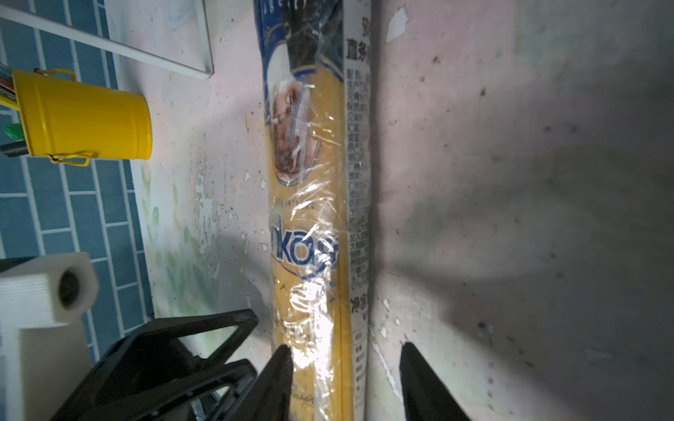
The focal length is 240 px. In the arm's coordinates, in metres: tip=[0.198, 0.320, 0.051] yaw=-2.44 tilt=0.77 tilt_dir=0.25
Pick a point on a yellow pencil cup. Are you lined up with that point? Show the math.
Yellow pencil cup: at (80, 120)
Going straight down, the gripper lands at: (390, 310)
Gap right in the image ≈ -0.383 m
Gap up in the image ≈ 0.127 m
Image right, in the arm's axes = (cos(yaw), sin(yaw)) = (cos(-2.44), sin(-2.44)) = (-0.764, -0.645)
Image up, in the arm's axes = (-sin(yaw), cos(yaw)) = (0.645, -0.764)
Move = gap right · image right + gap up · image up = -0.383 · (-0.764, -0.645) + 0.127 · (0.645, -0.764) = (0.375, 0.150) m
New position = tip + move = (0.198, 0.320) + (0.375, 0.150) = (0.573, 0.470) m
Length of the move = √(0.375² + 0.150²) = 0.404 m
Lined up (within 0.02 m)? 0.404 ≥ 0.02, so no
